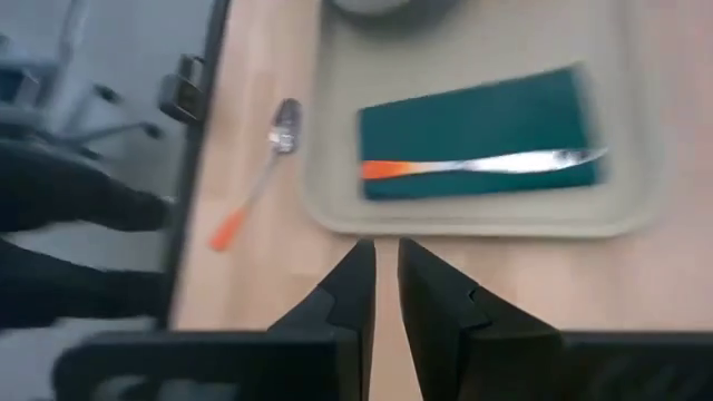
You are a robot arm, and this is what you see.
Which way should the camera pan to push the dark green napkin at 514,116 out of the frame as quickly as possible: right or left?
left

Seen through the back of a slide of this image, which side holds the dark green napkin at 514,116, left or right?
left

